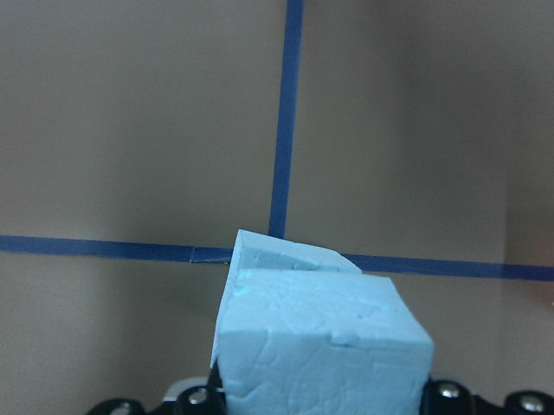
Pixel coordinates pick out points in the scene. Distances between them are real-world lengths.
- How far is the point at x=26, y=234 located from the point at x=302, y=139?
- roughly 0.172 m
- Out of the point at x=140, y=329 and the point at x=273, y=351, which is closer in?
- The closer one is the point at x=273, y=351.
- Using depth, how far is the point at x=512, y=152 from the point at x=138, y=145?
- That's roughly 0.236 m.
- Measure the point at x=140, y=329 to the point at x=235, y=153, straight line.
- Somewhere around 0.121 m.
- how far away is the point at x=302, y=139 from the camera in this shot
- 0.248 m or so.
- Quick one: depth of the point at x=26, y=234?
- 0.234 m or so.
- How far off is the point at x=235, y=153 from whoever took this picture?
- Somewhere near 0.244 m.
